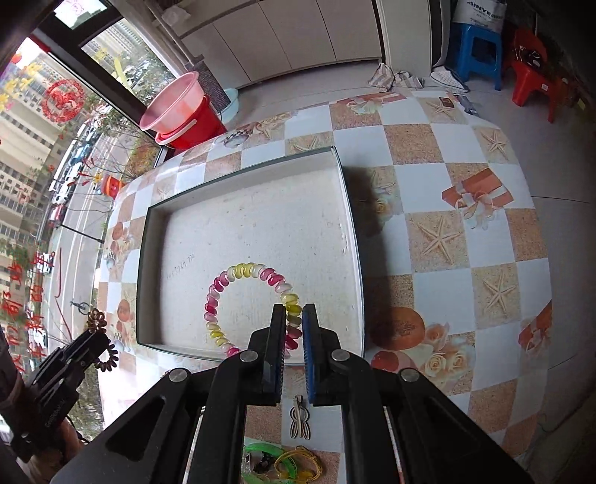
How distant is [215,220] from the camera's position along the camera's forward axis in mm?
290

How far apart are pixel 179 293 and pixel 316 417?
229 millimetres

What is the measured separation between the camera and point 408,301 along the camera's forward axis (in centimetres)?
19.4

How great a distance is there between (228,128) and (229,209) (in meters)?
1.214

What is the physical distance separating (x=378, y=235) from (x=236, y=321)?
179 mm

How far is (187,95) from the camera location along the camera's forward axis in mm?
747

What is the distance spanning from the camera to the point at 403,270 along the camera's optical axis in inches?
8.00

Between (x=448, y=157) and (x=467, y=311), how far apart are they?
0.178m

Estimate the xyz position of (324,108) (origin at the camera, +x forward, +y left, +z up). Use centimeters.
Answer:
(28.2, -4.8, 21.2)

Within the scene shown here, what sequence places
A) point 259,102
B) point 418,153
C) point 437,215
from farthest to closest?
point 259,102 → point 418,153 → point 437,215

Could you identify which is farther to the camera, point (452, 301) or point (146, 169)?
point (146, 169)

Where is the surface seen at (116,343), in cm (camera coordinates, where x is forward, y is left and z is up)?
(31.9, 33.8, -17.1)

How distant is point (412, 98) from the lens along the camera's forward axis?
24.1 cm

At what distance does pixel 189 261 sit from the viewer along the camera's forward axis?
0.287 m

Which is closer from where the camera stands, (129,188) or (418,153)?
(418,153)

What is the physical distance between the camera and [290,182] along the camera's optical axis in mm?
267

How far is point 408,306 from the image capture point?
0.632 feet
